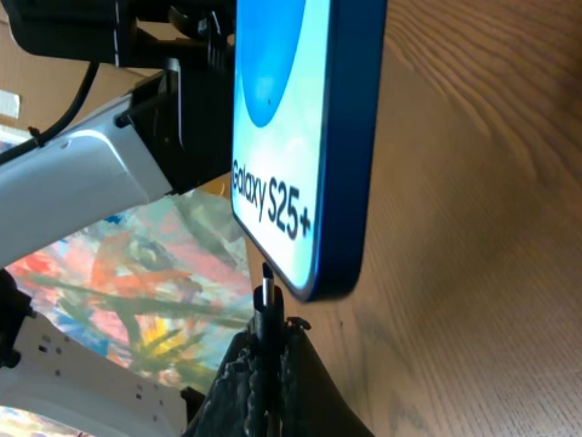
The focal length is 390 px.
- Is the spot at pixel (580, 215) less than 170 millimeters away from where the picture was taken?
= nope
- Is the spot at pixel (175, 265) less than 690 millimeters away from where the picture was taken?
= nope
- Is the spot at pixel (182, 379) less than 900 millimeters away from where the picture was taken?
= nope
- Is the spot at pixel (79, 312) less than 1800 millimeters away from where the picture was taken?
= yep
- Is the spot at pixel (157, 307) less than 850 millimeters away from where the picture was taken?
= nope
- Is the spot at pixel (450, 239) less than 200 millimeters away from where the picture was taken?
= nope
